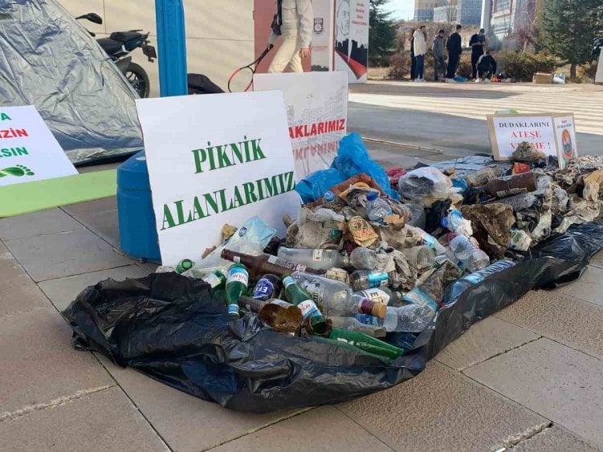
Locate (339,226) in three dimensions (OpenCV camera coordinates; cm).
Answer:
(21, 0, 325)

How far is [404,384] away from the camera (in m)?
2.32

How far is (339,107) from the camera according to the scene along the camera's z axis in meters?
5.09

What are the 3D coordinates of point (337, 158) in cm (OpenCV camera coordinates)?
(25, -47, 416)

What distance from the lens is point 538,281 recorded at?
318cm

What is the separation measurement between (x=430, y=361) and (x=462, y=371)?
0.43ft

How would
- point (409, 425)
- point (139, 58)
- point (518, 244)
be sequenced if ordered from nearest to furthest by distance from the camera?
point (409, 425), point (518, 244), point (139, 58)

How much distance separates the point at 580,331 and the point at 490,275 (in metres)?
0.48

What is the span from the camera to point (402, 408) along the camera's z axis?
7.15 ft

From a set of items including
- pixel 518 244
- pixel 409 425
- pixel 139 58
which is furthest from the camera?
pixel 139 58

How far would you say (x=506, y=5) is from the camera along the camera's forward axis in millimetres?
43080

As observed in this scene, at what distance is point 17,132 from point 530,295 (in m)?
4.95

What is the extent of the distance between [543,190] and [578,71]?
94.3 feet

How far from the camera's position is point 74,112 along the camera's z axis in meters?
6.56

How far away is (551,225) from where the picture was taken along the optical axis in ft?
12.8

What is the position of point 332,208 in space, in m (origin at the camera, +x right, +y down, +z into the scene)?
(0.18, -0.10, 3.42)

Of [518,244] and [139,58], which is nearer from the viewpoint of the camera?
[518,244]

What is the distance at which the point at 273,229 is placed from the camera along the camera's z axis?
3678mm

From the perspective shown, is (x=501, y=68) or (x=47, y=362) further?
(x=501, y=68)

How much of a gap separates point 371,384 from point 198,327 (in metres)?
0.73

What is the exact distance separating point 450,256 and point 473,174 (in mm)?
1461

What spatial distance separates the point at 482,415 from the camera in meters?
2.13

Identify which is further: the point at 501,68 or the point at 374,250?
the point at 501,68
